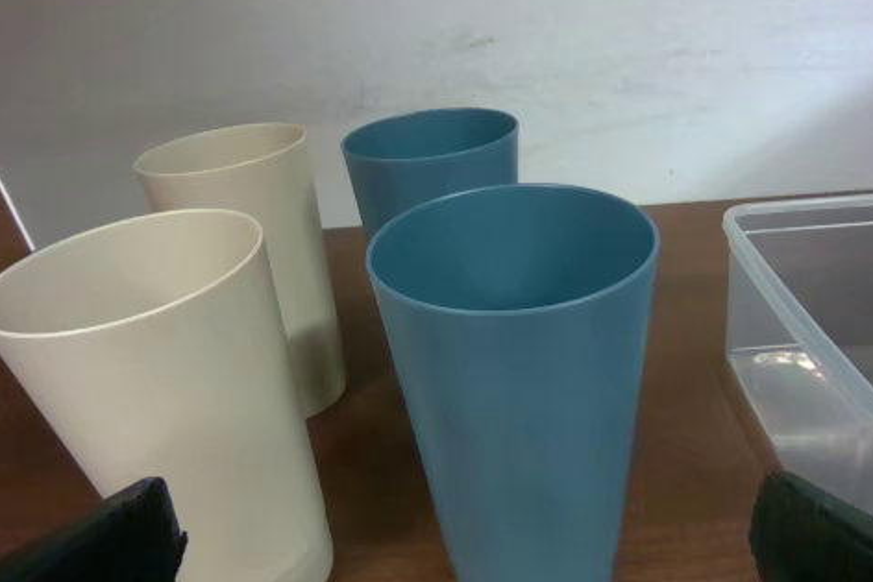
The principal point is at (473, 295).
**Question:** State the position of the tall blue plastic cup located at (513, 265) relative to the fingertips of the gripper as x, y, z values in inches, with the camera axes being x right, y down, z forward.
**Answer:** (0.7, -1.8, 5.7)

